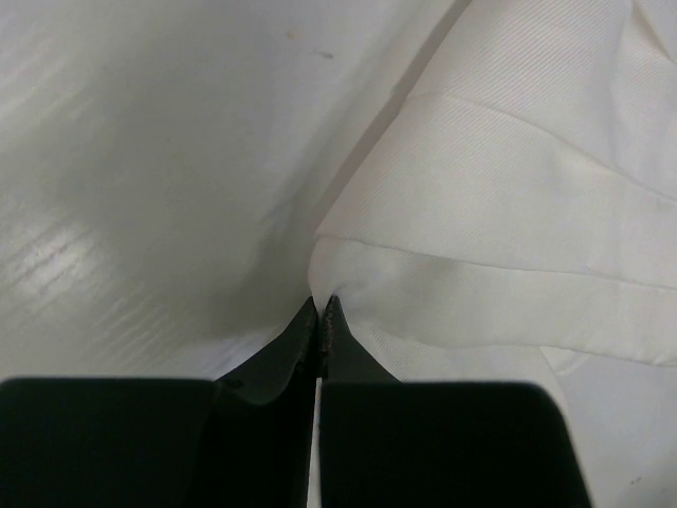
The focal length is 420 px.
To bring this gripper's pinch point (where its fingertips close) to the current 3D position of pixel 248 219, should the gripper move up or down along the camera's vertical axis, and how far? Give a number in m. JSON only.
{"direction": "up", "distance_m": 0.029}

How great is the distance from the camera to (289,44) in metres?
0.121

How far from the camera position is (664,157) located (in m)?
0.190

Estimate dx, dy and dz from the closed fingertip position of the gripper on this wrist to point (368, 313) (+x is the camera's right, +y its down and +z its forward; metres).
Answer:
(0.018, 0.005, 0.010)

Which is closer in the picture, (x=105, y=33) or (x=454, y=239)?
(x=105, y=33)

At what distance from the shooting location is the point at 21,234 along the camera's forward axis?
11.3 centimetres

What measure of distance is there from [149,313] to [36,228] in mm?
39

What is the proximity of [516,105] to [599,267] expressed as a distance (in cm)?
9.6

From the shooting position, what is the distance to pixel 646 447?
0.864ft

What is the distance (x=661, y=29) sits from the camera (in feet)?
0.540

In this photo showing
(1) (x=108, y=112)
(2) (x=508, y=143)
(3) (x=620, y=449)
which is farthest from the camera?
(3) (x=620, y=449)

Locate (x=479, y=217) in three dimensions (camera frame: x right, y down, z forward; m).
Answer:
(0.055, -0.016, 0.160)

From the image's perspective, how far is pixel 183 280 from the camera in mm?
132

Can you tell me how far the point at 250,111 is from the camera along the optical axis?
0.123 m

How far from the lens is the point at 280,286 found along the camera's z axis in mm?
144

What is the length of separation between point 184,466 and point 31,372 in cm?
12.7

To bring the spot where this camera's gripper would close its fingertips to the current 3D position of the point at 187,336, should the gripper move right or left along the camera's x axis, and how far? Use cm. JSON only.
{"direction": "left", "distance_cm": 4.4}

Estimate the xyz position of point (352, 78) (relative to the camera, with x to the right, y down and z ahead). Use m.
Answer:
(0.004, -0.056, 0.129)

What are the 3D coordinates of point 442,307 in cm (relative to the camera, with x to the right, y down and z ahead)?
(4.3, 2.0, 17.0)

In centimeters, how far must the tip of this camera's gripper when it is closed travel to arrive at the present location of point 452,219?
5.8

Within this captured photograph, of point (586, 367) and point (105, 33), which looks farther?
point (586, 367)

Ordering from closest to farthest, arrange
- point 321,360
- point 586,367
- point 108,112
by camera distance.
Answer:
point 321,360 → point 108,112 → point 586,367

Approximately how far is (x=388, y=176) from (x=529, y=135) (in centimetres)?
6.2

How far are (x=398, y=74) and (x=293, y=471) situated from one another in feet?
0.387

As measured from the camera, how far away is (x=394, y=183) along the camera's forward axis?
14.3 cm

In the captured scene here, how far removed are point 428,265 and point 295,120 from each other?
7.3 cm

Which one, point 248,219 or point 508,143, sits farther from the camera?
point 508,143
